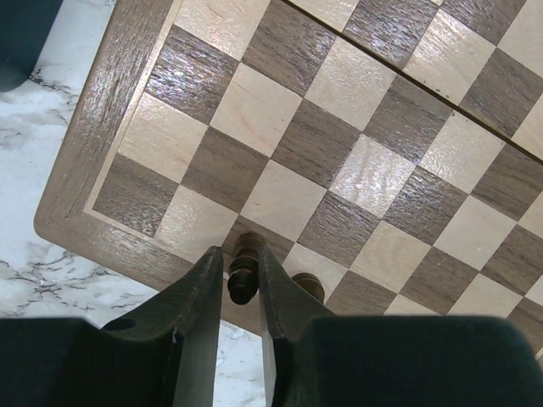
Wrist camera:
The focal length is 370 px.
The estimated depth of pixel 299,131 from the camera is 16.3 cm.
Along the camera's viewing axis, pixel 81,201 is 16.5 cm out.
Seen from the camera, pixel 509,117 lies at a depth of 16.8 cm.
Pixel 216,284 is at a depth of 11.3 cm.
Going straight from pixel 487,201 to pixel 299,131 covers 9.8 cm.
